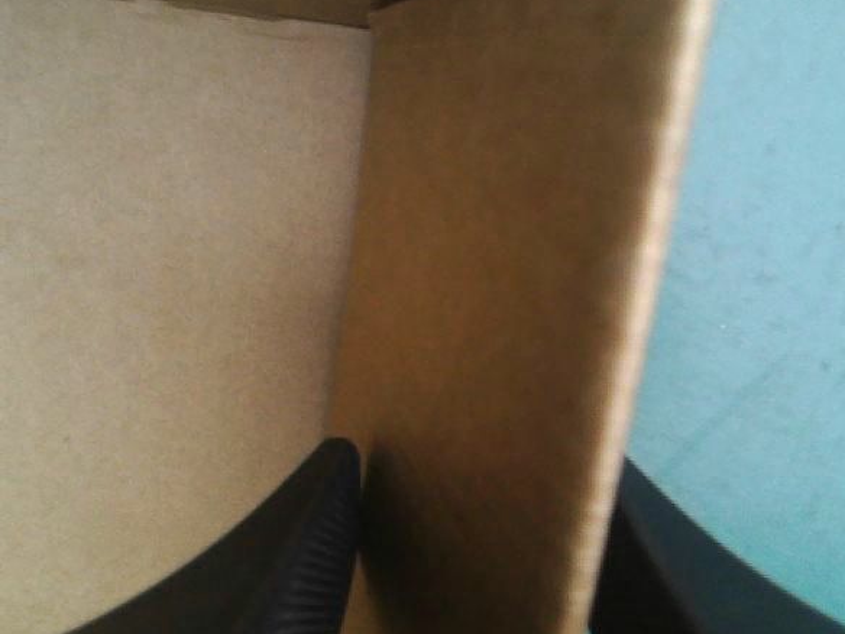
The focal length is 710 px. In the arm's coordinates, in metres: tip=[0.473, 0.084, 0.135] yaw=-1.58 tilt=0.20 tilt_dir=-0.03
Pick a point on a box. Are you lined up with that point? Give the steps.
Box: pixel (307, 214)
Spot straight below the gripper: (469, 491)
Error right in the image ~ -0.034 m
Error up in the image ~ 0.045 m
Image right, in the arm's axes = (cos(yaw), sin(yaw)) = (cos(-1.58), sin(-1.58)) = (-0.009, -1.000)
Image up, in the arm's axes = (-sin(yaw), cos(yaw)) = (1.000, -0.009)
Move = error right * image right + error up * image up = -0.034 * (-0.009, -1.000) + 0.045 * (1.000, -0.009) = (0.045, 0.034) m
Target = tip + move = (0.473, 0.084) + (0.045, 0.034) = (0.518, 0.118) m
Distance to move = sqrt(0.045**2 + 0.034**2) = 0.056 m
Lined up (within 0.02 m)? 0.056 >= 0.02, so no
